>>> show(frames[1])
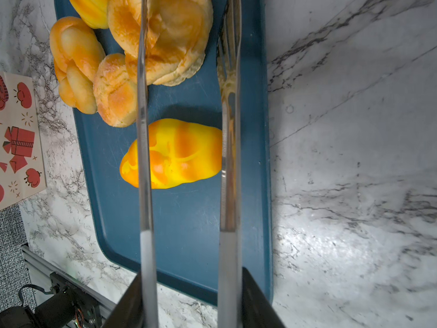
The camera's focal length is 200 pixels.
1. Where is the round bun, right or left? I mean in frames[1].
Left
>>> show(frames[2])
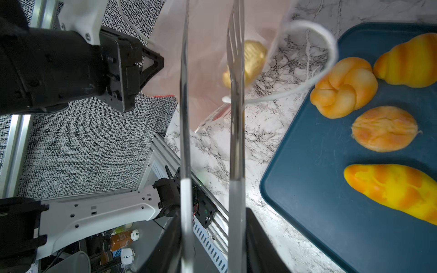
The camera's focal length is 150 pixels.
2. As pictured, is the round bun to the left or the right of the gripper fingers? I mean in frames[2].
Right
